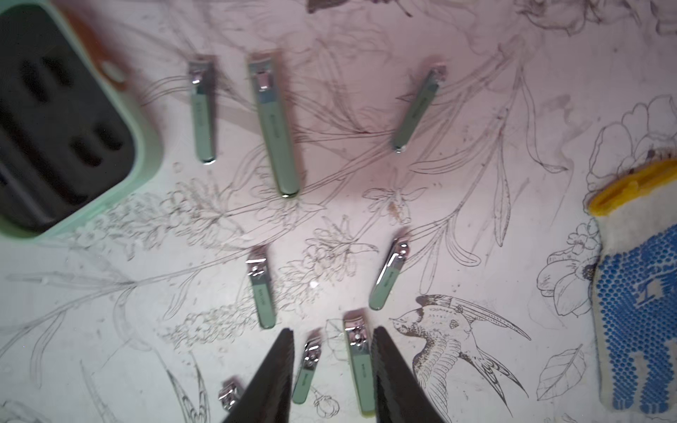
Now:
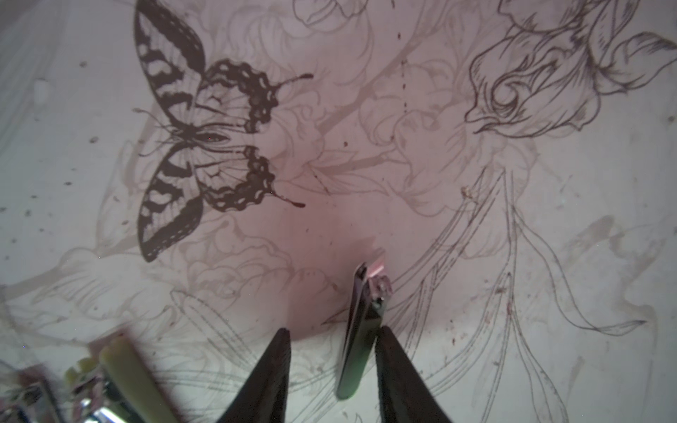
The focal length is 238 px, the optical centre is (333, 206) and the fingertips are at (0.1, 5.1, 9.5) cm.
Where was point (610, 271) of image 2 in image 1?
[559, 130]
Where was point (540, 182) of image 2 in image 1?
[540, 58]
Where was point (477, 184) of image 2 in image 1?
[508, 45]
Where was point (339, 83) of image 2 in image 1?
out of view
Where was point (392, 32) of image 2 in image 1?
out of view
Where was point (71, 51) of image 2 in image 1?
out of view
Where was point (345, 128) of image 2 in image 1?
out of view
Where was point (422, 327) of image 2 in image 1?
[450, 124]
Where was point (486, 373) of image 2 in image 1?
[475, 168]
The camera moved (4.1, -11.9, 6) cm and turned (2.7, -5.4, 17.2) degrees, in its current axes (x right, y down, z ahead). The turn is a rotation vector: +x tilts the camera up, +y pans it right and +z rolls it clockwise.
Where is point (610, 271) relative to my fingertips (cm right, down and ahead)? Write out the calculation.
In image 1: (559, 130)
Lens distortion: small
With the camera's turn undone = (559, 130) rotated by (-2.7, 5.4, -17.2) degrees = (565, 64)
Parallax in y = 64 - 271 = -207 px
Pixels from centre = 64 - 206 = -142 px
Depth = (focal length * move down - pixels from centre * move ahead) / parallax = (238 * (-11.9) - (-142) * 6) / (-207) = (-2832.2 - (-852)) / (-207) = -1980.2 / (-207) = 9.6 cm
Right of the camera = (x - centre x) * depth / focal length = (610 - 333) * 9.6 / 238 = 11.2 cm
Down from the camera = (y - centre y) * depth / focal length = (271 - 206) * 9.6 / 238 = 2.6 cm
From the fingertips = (right, down, depth) - fingertips = (11.2, 2.6, 9.6) - (0.1, 5.1, 9.5) = (11.1, -2.5, 0.1) cm
Between the fingers? no
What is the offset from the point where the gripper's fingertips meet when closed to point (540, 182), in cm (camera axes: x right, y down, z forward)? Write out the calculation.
In image 1: (540, 58)
Lens distortion: small
With the camera's turn undone = (540, 58) rotated by (-2.7, 5.4, -17.2) degrees = (518, 2)
Parallax in y = 2 - 182 = -180 px
Pixels from centre = 2 - 206 = -204 px
Depth = (focal length * move down - pixels from centre * move ahead) / parallax = (238 * (-11.9) - (-204) * 6) / (-180) = (-2832.2 - (-1224)) / (-180) = -1608.2 / (-180) = 8.9 cm
Right of the camera = (x - centre x) * depth / focal length = (540 - 333) * 8.9 / 238 = 7.7 cm
Down from the camera = (y - centre y) * depth / focal length = (182 - 206) * 8.9 / 238 = -0.9 cm
From the fingertips = (right, down, depth) - fingertips = (7.7, -0.9, 8.9) - (0.1, 5.1, 9.5) = (7.6, -6.0, -0.6) cm
Between the fingers? no
